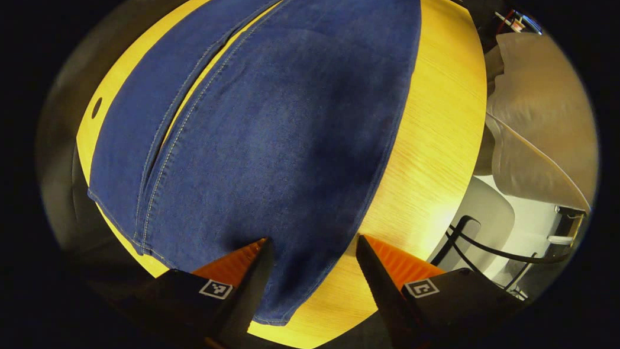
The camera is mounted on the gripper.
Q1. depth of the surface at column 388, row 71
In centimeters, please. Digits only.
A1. 14.2

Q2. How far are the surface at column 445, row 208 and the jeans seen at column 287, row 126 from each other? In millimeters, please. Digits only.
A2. 168

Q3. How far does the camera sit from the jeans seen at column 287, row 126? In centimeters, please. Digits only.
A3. 14.7

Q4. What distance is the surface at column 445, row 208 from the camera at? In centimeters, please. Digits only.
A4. 14.4

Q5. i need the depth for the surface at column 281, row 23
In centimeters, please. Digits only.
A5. 14.6

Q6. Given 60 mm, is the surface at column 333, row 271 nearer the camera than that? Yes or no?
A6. no

